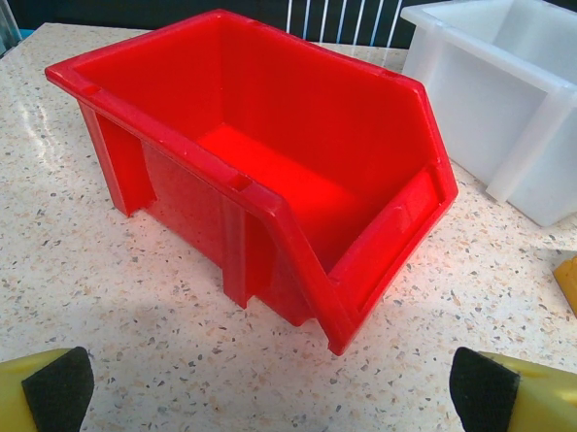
Is the white bin near (493, 62) still farther away than 90 millimeters along the line the tool tip is pointing? Answer yes or no.
yes

pointing at the red bin near (290, 155): required horizontal and vertical move
Give it in millimetres.
right: 12, up: 2

Gripper-to-white bin near (493, 62) alignment offset, please. Give it in millimetres.
right: 128, up: 62

how far do the fingers have to go forward to get to the red bin near (290, 155)
Give it in millimetres. Number only.
187

